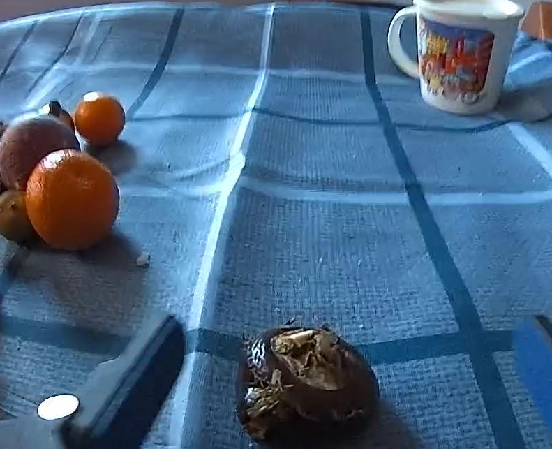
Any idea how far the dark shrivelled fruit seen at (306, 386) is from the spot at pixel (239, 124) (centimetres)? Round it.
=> 22 cm
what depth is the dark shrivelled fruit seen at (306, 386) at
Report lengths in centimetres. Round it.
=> 11 cm
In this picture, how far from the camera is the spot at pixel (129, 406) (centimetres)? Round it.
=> 8 cm
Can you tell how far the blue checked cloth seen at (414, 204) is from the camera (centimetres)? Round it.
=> 22 cm
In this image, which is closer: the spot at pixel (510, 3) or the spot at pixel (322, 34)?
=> the spot at pixel (510, 3)
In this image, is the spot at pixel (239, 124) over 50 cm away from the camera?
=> no
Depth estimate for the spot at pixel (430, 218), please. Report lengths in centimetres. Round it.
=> 21 cm
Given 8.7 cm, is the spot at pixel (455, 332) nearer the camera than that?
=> no
